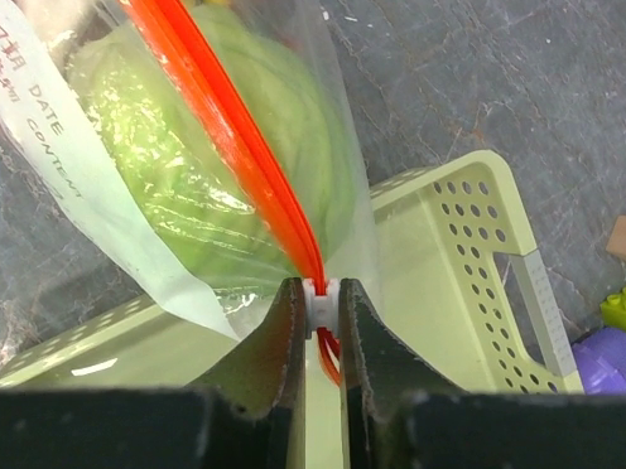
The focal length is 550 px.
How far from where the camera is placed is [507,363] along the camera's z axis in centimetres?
36.2

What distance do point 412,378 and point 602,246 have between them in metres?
0.39

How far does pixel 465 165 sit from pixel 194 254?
0.577 feet

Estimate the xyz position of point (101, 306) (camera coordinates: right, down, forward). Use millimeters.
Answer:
(-121, 42, 318)

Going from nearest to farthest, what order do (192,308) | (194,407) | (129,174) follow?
(194,407), (129,174), (192,308)

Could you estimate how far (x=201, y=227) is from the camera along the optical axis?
5.50 inches

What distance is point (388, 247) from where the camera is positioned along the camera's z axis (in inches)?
14.12

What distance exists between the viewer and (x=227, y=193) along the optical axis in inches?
5.34

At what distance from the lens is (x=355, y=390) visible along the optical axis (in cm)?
7.8

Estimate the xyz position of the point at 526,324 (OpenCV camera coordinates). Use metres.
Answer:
(0.159, 0.067, 0.400)

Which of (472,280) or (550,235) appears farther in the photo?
(550,235)

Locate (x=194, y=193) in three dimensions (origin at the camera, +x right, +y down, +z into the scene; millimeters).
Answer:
(-29, -10, 136)

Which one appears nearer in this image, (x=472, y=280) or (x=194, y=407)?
(x=194, y=407)

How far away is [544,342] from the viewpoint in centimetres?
31.2

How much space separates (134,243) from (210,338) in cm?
20.0

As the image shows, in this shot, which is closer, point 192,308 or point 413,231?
point 192,308

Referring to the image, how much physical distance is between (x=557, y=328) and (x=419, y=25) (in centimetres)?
20.6

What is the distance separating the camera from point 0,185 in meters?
0.30

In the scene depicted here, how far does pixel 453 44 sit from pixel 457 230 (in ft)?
0.41

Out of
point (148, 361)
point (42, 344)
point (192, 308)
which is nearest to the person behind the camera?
point (192, 308)

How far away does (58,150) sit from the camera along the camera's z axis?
0.13 metres

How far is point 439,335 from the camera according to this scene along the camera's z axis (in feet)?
1.23

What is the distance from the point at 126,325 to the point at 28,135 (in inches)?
5.08
